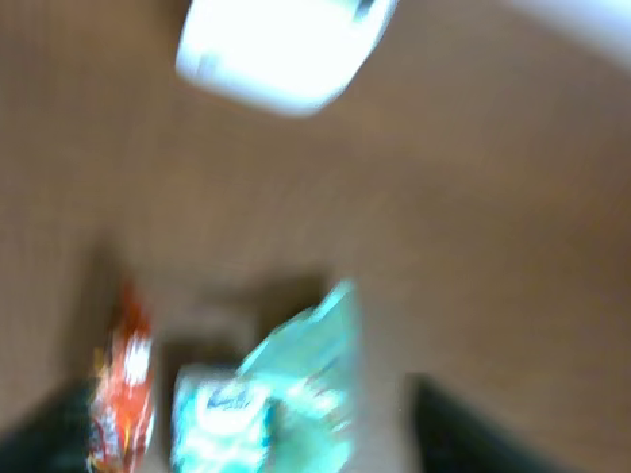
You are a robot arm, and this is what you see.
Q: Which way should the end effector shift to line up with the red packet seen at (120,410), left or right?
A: Left
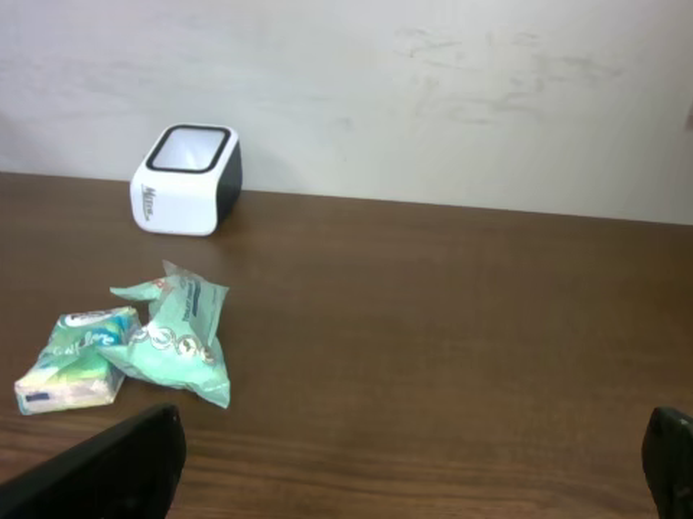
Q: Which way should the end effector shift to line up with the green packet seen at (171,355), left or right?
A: Left
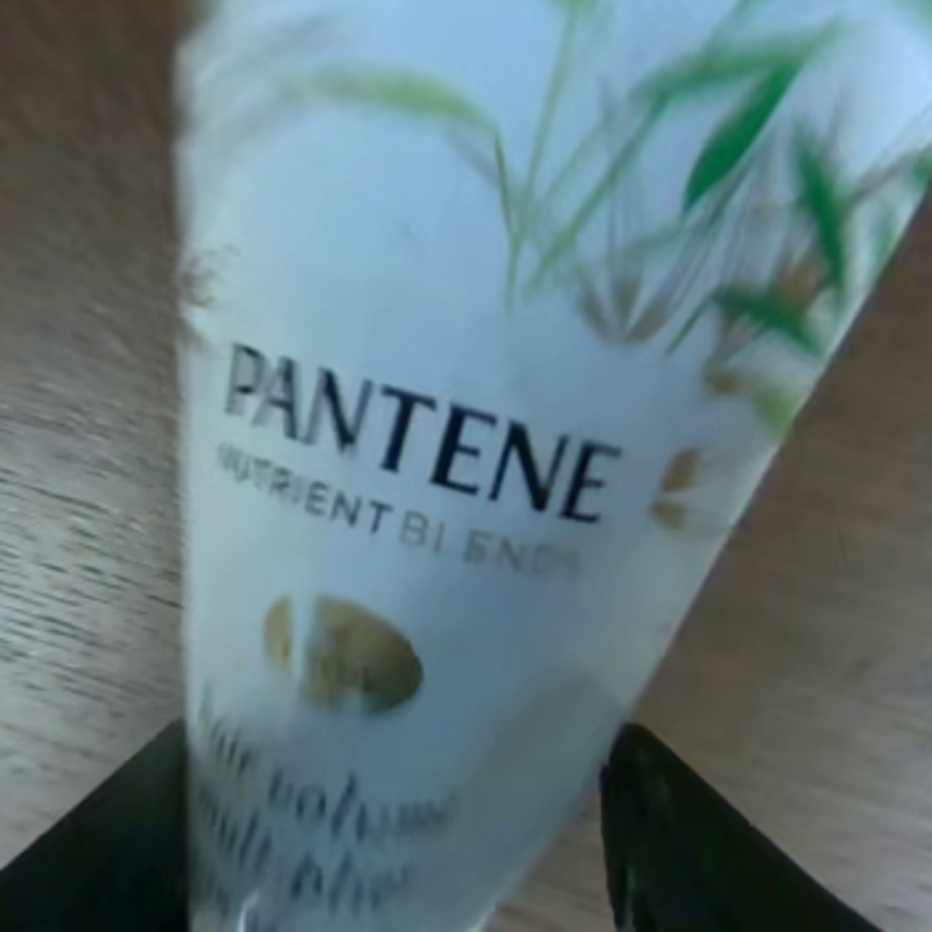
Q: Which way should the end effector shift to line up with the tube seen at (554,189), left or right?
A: Right
